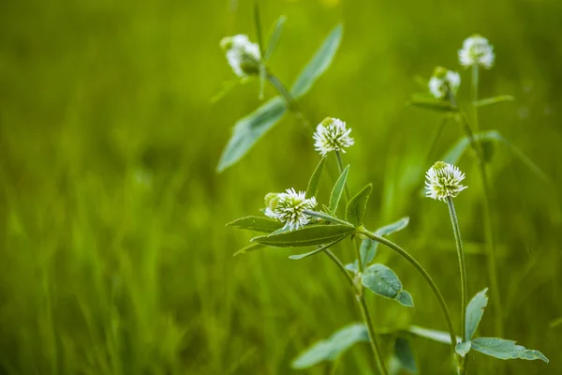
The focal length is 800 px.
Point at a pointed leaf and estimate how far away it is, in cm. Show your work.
Location: (305, 236)
Edge pixels: (251, 241), (353, 230)
Apparent size = √((353 - 251)² + (241 - 230)²) = 103 px
True size ≈ 4.6 cm
Distance from the camera = focal length × true size / apparent size = 800 × 4.6 / 103 = 35.7 cm
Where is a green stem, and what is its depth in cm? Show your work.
Location: (423, 276)
Edge pixels: (366, 230), (456, 341)
Apparent size = √((456 - 366)² + (341 - 230)²) = 143 px
True size ≈ 6.6 cm
Distance from the camera = focal length × true size / apparent size = 800 × 6.6 / 143 = 36.9 cm
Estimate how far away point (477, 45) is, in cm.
51.7
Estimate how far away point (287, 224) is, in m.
0.37
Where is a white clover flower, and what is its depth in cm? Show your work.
Location: (289, 208)
Edge pixels: (265, 203), (313, 209)
Apparent size = √((313 - 265)² + (209 - 203)²) = 48 px
True size ≈ 2.2 cm
Distance from the camera = focal length × true size / apparent size = 800 × 2.2 / 48 = 36.7 cm
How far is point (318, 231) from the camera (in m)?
0.36
